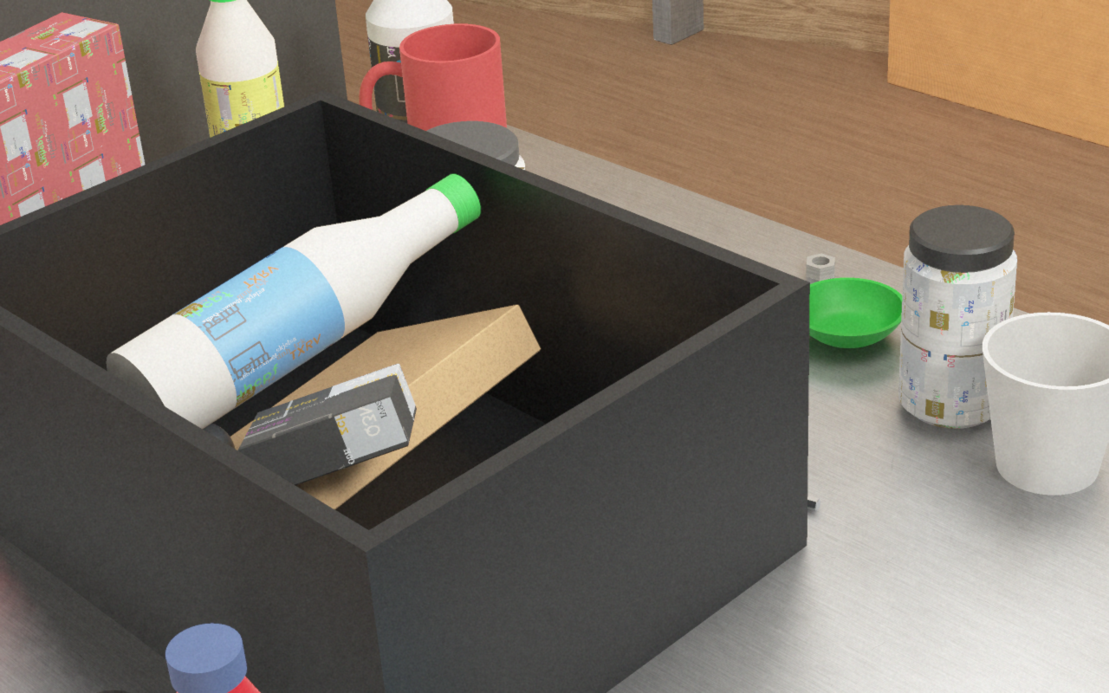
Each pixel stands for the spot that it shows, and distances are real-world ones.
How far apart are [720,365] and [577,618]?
144 mm

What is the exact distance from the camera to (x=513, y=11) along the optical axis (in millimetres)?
4080

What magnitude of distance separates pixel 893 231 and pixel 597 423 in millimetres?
2315

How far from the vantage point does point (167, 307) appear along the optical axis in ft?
3.924

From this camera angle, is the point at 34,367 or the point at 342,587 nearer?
the point at 342,587

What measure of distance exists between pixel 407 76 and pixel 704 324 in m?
0.487

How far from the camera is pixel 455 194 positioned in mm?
1105

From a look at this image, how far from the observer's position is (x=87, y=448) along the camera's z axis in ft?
3.236

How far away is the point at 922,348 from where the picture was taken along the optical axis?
1144 millimetres

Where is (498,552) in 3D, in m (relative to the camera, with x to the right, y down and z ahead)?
(-0.026, 0.095, 0.881)

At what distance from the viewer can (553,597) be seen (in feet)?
3.027

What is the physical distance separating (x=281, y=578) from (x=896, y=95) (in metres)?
2.877

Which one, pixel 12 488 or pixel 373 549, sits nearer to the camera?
pixel 373 549

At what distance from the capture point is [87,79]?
1.325 m

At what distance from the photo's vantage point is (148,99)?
159.2cm

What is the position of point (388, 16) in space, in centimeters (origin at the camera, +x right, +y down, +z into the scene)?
(-12.9, -25.6, 149.2)

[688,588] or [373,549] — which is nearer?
[373,549]
